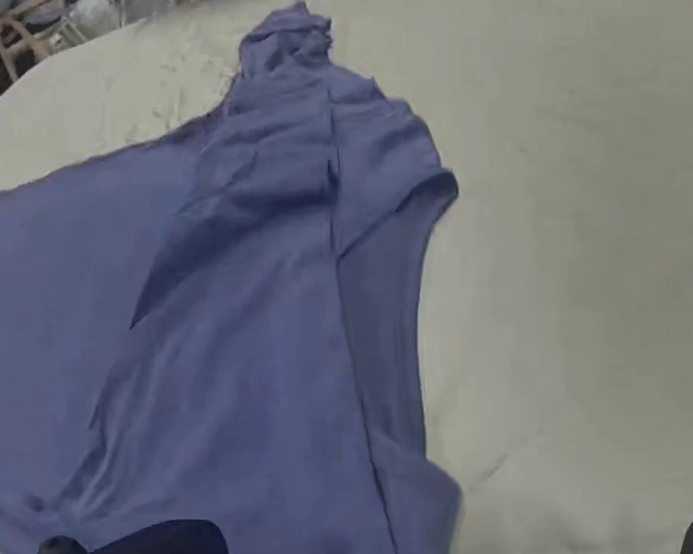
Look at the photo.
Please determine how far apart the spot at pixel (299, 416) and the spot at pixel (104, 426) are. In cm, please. 11.9
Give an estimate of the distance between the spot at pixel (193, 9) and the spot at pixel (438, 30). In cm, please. 65.9
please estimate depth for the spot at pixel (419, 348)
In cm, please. 22.2
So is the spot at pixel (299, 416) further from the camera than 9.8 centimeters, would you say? yes
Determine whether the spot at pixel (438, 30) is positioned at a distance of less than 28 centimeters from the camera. no
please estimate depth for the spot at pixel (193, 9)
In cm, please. 87.3
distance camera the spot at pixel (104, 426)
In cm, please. 22.6
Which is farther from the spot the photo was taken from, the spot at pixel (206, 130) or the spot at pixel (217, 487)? spot at pixel (206, 130)
